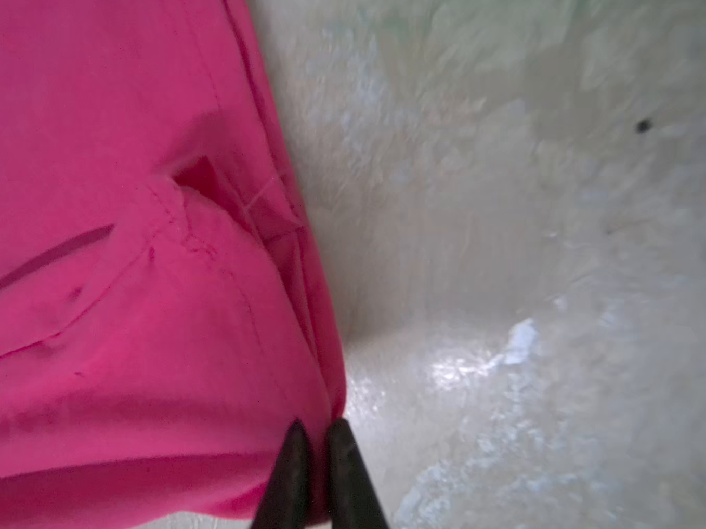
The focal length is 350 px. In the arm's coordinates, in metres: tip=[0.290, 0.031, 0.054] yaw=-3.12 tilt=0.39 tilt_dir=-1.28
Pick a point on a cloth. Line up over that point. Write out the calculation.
Cloth: at (83, 348)
Where the gripper would land: (315, 451)
Error right in the picture ≈ -0.088 m
Error up in the picture ≈ 0.015 m
Picture right, in the arm's axes = (cos(yaw), sin(yaw)) = (cos(-3.12), sin(-3.12)) = (-1.000, -0.022)
Picture up, in the arm's axes = (-sin(yaw), cos(yaw)) = (0.022, -1.000)
Move = error right × picture right + error up × picture up = -0.088 × (-1.000, -0.022) + 0.015 × (0.022, -1.000) = (0.088, -0.013) m
Target = tip + move = (0.290, 0.031) + (0.088, -0.013) = (0.378, 0.018) m
Distance to move = √(0.088² + (-0.013)²) = 0.089 m
Lined up to begin with (within 0.02 m)? 0.089 ≥ 0.02, so no
